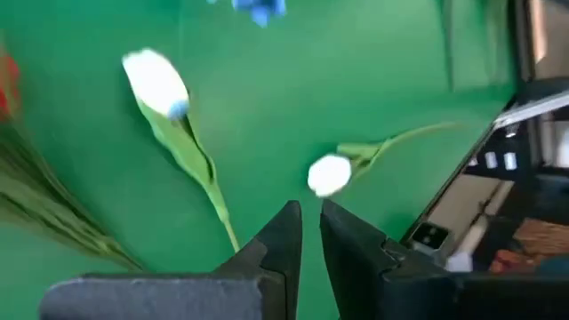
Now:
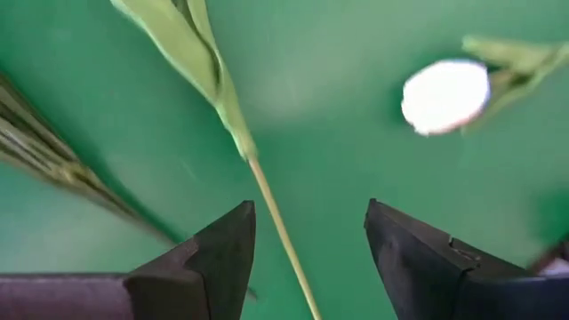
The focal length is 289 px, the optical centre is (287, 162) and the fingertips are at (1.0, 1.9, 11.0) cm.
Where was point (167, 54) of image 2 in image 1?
[183, 163]
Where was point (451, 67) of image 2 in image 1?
[332, 159]
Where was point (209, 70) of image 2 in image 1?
[206, 170]
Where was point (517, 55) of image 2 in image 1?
[363, 151]
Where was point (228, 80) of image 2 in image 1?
[216, 176]
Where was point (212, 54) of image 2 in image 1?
[208, 161]
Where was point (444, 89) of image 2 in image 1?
[330, 173]
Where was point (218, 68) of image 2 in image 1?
[211, 169]
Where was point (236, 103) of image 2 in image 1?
[219, 188]
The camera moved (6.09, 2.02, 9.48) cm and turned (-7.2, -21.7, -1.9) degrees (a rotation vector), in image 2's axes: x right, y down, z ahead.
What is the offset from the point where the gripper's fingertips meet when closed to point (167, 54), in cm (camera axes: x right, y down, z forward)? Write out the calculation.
Same point in image 1: (183, 163)
Lens distortion: small
Corrected for the turn = (183, 163) rotated by (7.2, 21.7, 1.9) degrees = (297, 126)
Shift in x = 297 − 167 = 130 px
Pixels from centre = 297 − 287 = 10 px
Depth = (focal length × move right − pixels from centre × move ahead) ÷ shift = (289 × 6.09 − 10 × 9.48) ÷ 130 = (1760.01 − 94.8) ÷ 130 = 1665.21 ÷ 130 = 12.8 cm
Right of the camera = (x − centre x) × depth ÷ focal length = (167 − 287) × 12.8 ÷ 289 = -5.3 cm
Down from the camera = (y − centre y) × depth ÷ focal length = (54 − 162) × 12.8 ÷ 289 = -4.8 cm
Offset = (right, down, depth) − fingertips = (-5.3, -4.8, 12.8) − (1.0, 1.9, 11.0) = (-6.3, -6.7, 1.8) cm
Is that point where the fingertips would close? no
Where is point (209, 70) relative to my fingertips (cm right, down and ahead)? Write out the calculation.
Same point in image 1: (206, 170)
Lens distortion: small
Corrected for the turn = (206, 170) rotated by (7.2, 21.7, 1.9) degrees = (318, 133)
Shift in x = 318 − 209 = 109 px
Pixels from centre = 318 − 287 = 31 px
Depth = (focal length × move right − pixels from centre × move ahead) ÷ shift = (289 × 6.09 − 31 × 9.48) ÷ 109 = (1760.01 − 293.88) ÷ 109 = 1466.13 ÷ 109 = 13.5 cm
Right of the camera = (x − centre x) × depth ÷ focal length = (209 − 287) × 13.5 ÷ 289 = -3.6 cm
Down from the camera = (y − centre y) × depth ÷ focal length = (70 − 162) × 13.5 ÷ 289 = -4.3 cm
Offset = (right, down, depth) − fingertips = (-3.6, -4.3, 13.5) − (1.0, 1.9, 11.0) = (-4.6, -6.2, 2.5) cm
Is that point where the fingertips would close? no
